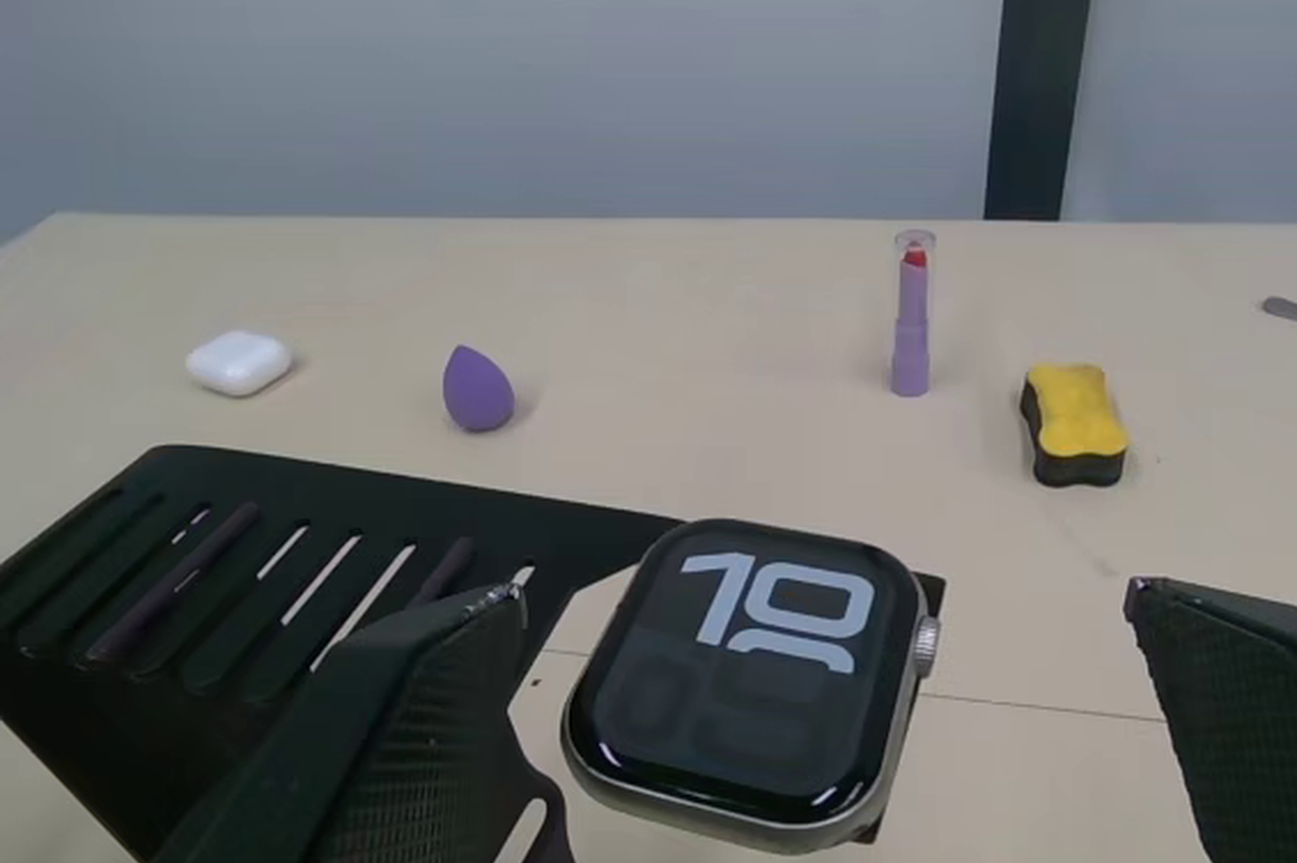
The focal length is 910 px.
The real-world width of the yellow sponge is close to 4 centimeters.
